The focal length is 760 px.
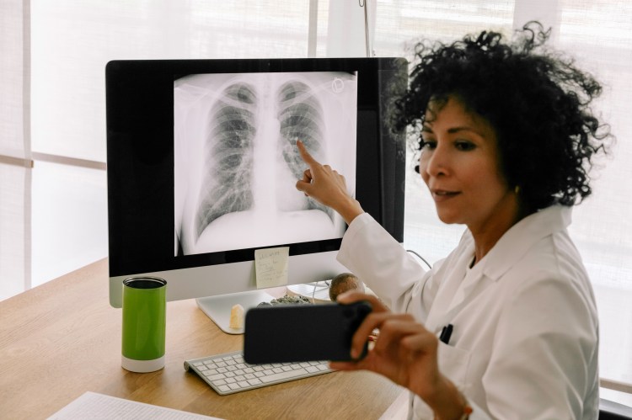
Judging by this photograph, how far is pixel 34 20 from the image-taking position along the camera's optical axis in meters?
2.63

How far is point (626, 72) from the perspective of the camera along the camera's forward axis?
1790mm

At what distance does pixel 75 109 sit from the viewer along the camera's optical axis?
2.63m

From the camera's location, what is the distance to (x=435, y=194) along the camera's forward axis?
3.70 feet

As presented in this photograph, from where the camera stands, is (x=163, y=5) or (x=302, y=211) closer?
(x=302, y=211)

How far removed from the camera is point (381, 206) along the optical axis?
1666 millimetres

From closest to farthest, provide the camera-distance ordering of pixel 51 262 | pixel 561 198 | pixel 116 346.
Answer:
pixel 561 198, pixel 116 346, pixel 51 262

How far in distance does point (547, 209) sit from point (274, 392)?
21.1 inches

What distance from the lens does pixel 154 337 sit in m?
1.31

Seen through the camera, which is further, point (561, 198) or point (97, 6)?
point (97, 6)

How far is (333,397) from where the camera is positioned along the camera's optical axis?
1273 millimetres

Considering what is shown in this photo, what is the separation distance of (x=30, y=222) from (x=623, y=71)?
2072 millimetres

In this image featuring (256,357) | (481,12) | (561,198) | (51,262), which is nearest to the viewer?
(256,357)

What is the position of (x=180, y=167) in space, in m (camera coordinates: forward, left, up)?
(1.40, 0.25, 0.08)

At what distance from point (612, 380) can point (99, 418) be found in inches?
53.3

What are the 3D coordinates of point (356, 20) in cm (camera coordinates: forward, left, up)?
(218, -12, 54)

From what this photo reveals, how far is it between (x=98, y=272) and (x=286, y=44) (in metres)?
0.92

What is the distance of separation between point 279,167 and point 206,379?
45 centimetres

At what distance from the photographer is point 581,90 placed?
1.18m

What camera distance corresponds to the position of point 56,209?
2805 millimetres

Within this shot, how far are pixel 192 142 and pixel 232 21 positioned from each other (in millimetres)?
1029

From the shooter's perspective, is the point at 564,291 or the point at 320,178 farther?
the point at 320,178

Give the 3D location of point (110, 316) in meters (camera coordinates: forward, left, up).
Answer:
(1.53, 0.41, -0.21)
